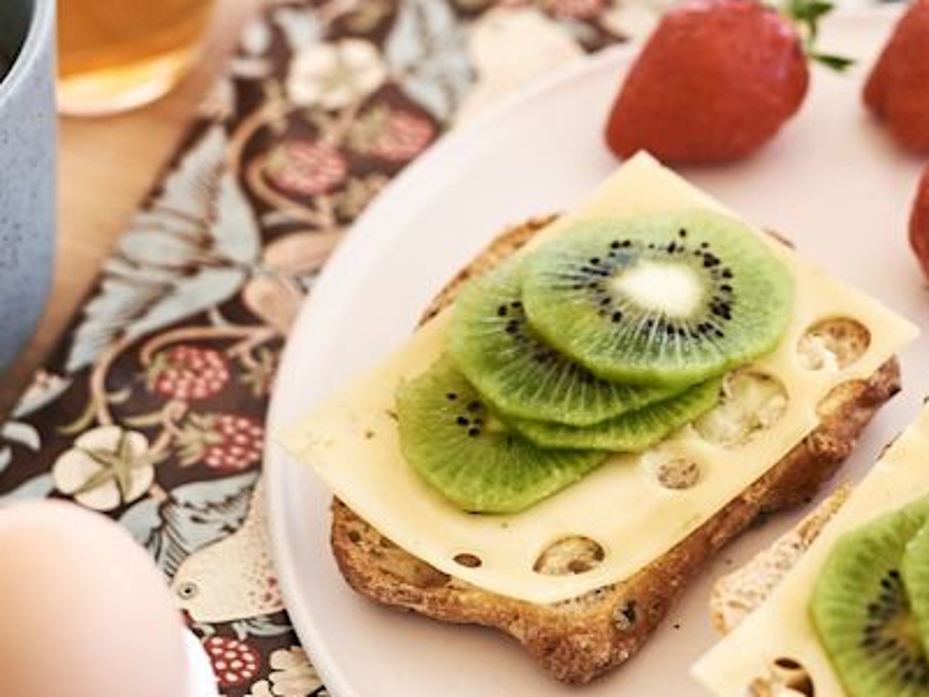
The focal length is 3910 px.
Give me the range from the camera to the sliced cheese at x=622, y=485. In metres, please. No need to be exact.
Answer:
0.63m
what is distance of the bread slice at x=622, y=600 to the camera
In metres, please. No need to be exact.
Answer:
0.62m
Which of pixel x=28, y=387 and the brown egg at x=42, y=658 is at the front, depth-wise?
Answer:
the brown egg at x=42, y=658
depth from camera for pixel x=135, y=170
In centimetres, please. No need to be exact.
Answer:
74cm
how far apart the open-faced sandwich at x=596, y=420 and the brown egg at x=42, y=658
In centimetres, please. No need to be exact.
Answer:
11cm
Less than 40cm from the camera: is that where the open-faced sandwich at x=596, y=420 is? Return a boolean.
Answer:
false
